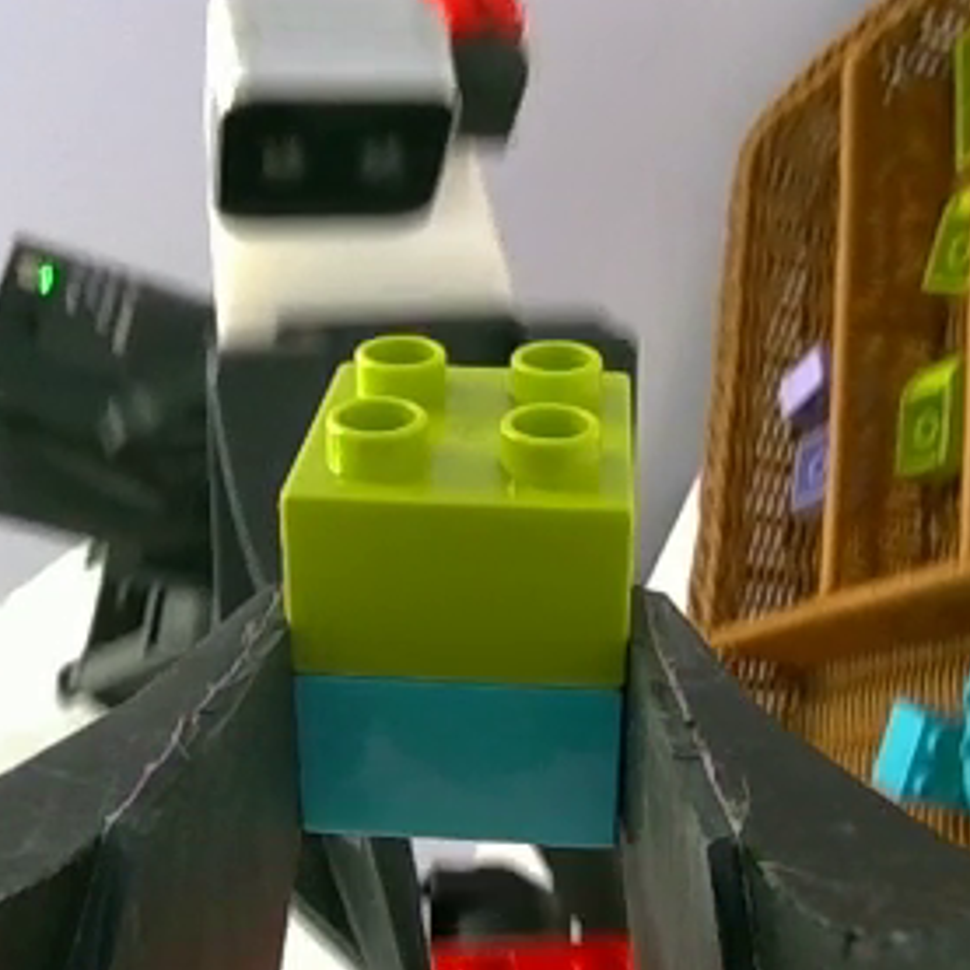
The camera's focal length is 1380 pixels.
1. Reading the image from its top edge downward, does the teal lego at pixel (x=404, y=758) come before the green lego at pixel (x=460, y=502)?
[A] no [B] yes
[A] no
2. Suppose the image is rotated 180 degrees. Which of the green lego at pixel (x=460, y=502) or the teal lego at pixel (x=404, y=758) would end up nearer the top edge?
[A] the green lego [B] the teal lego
[B] the teal lego
